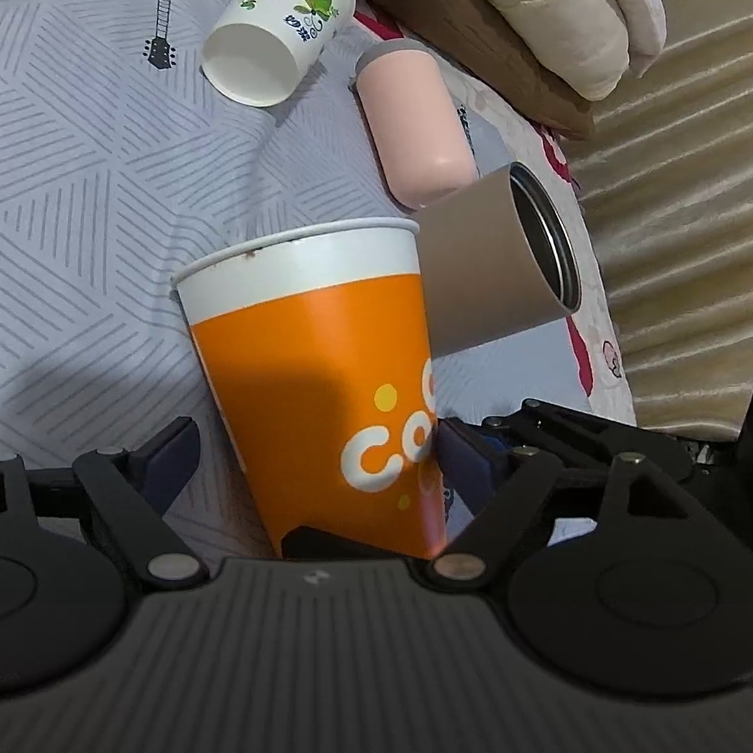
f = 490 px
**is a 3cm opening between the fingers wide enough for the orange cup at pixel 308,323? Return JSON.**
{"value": false}

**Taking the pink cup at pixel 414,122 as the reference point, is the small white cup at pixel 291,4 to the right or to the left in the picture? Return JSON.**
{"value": "left"}

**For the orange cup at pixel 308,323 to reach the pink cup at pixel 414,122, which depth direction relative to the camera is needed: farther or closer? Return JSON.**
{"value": "farther"}

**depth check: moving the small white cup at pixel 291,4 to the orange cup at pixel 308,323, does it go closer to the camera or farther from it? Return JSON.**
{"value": "closer"}

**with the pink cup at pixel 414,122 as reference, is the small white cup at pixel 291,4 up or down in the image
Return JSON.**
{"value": "up"}

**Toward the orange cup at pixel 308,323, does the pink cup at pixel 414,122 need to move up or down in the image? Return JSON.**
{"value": "down"}

